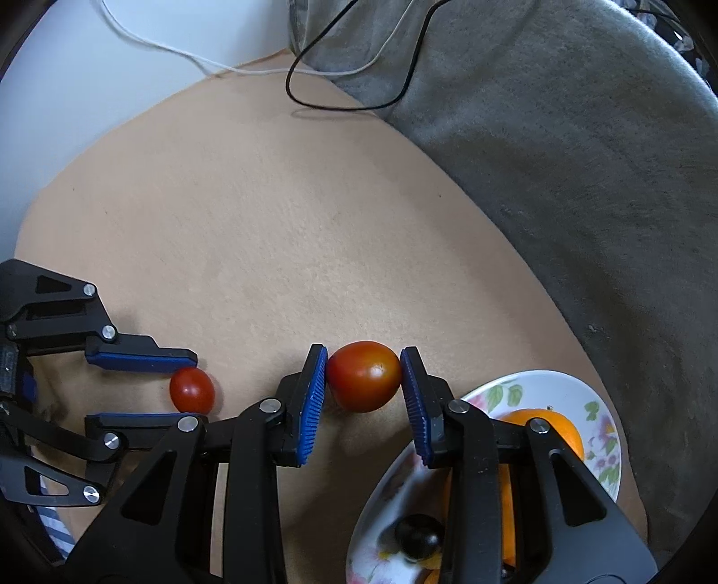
Operator: what depth is point (181, 199) at
Report lengths in cm. Say it as you would aloud.
Robot: Seventeen centimetres
Operator: Quick one: depth of the larger tomato at (365, 375), in cm? Say it as you would aloud.
Robot: Ten centimetres
Operator: Which one's nearer, point (453, 283) or point (352, 64)?
Robot: Point (453, 283)
Operator: distance from camera to point (362, 66), in cm? Say it as you would aloud.
Robot: Twenty-one centimetres
Operator: Identify whichever of point (253, 217) and point (225, 77) lies farther from the camera.
Robot: Point (225, 77)
Operator: What's the depth to point (190, 338), in cm? Say it as you would aloud.
Robot: Thirteen centimetres
